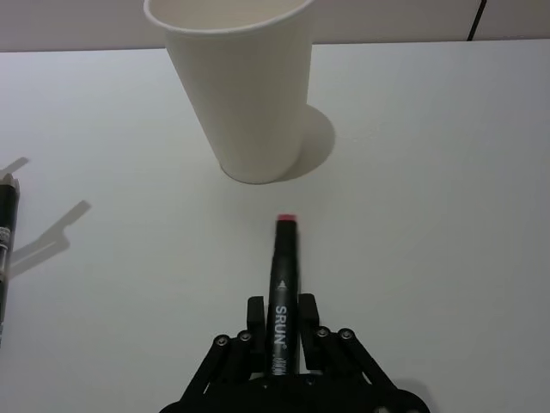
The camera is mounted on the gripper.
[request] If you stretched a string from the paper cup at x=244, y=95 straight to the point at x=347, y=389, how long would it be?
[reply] approx. 133 millimetres
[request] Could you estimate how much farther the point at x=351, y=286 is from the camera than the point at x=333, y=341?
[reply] approx. 48 millimetres
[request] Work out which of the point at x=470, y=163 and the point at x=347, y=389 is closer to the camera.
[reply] the point at x=347, y=389
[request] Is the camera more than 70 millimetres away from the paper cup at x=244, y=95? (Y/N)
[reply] Y
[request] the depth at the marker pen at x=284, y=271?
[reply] approx. 185 millimetres
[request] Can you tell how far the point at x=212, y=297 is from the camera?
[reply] approx. 192 millimetres
